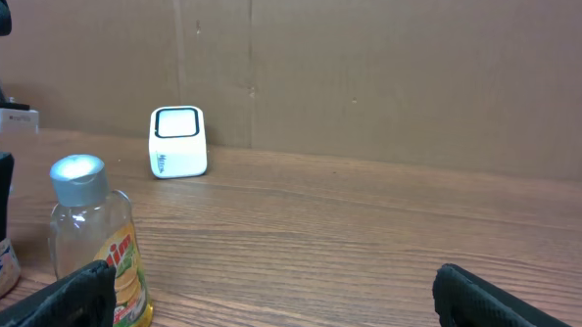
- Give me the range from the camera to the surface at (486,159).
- The surface at (486,159) sits about 59.6 cm away.
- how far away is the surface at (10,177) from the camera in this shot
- Roughly 25.7 cm from the viewpoint.
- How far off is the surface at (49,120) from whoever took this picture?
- 70.8 cm, roughly.
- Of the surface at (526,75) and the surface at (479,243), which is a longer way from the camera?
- The surface at (526,75) is further.
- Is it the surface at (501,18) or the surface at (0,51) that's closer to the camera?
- That would be the surface at (501,18).
